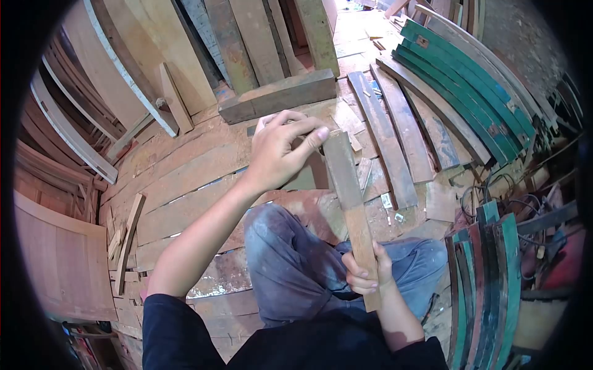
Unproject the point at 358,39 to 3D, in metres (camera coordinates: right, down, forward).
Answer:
(0.426, -1.094, 1.098)

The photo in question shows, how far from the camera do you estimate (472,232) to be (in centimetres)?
47.0

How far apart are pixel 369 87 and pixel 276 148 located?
0.871 metres

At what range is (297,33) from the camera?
0.975 m

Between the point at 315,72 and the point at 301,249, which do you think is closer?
the point at 301,249

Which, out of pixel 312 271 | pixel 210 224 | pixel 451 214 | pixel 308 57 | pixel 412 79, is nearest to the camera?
pixel 210 224

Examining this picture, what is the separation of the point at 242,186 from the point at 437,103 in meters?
0.883

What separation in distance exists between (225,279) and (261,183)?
0.688 metres

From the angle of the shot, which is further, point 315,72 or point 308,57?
point 308,57

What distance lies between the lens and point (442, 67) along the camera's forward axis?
1.795ft

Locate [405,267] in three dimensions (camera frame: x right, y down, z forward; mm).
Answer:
(306, 257, 463)

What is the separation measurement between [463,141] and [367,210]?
563mm

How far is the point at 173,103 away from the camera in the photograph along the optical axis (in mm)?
853

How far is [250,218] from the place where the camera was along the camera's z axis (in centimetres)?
47.6

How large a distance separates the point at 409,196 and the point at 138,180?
1666mm

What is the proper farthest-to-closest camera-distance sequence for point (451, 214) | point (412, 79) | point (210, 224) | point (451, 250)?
point (412, 79), point (451, 214), point (451, 250), point (210, 224)

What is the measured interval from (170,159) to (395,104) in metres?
1.322

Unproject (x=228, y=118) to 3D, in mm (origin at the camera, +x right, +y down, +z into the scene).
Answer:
(-375, -319, 867)

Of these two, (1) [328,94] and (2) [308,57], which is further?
(2) [308,57]

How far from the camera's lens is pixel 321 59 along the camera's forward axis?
793 mm

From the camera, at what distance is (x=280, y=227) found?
47.1 centimetres

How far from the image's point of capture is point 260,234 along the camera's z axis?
0.455 metres

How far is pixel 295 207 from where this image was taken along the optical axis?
0.752 meters
